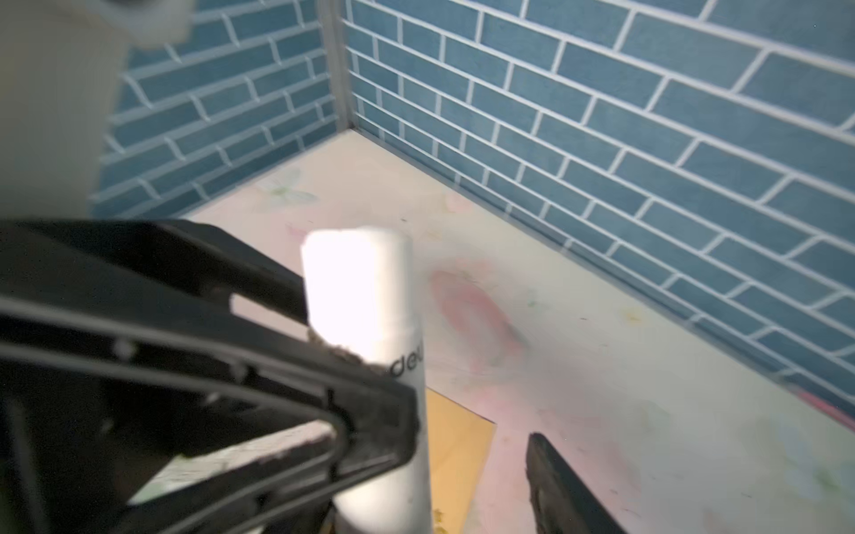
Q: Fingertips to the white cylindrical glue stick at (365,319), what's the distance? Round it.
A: Roughly 6 cm.
